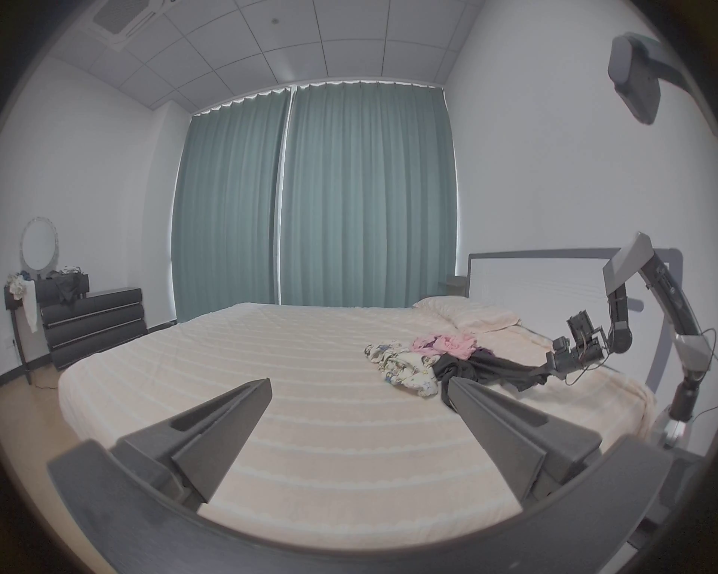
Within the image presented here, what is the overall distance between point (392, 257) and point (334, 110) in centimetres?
175.8

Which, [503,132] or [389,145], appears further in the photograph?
[389,145]

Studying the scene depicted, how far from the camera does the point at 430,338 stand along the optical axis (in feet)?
2.500

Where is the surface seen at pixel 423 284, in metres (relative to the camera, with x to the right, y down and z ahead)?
(0.666, -0.026, 1.912)

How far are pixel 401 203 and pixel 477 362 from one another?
1619 millimetres

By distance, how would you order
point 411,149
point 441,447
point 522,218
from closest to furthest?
point 441,447 < point 522,218 < point 411,149

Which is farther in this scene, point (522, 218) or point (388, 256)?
point (388, 256)

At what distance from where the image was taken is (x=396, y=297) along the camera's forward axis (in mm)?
1900

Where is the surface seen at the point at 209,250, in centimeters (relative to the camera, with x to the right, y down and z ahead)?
(-168.3, -41.5, 185.4)

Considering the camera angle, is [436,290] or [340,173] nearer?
[340,173]

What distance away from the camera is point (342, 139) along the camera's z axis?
5.573 ft

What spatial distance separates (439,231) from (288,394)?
6.224 ft

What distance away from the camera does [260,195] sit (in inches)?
69.85

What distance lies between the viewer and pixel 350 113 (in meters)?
1.656

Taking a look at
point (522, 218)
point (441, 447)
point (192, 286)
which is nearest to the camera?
point (441, 447)

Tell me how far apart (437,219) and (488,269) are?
2.644ft

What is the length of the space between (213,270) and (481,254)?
8.685ft

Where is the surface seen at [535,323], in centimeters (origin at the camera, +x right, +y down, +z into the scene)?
(92.6, 19.4, 78.2)

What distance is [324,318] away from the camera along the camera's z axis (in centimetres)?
121.9

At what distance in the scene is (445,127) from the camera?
1.636 metres

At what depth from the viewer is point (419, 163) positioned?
1720mm

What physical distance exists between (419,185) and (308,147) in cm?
121.2

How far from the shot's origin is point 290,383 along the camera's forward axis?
0.527 m
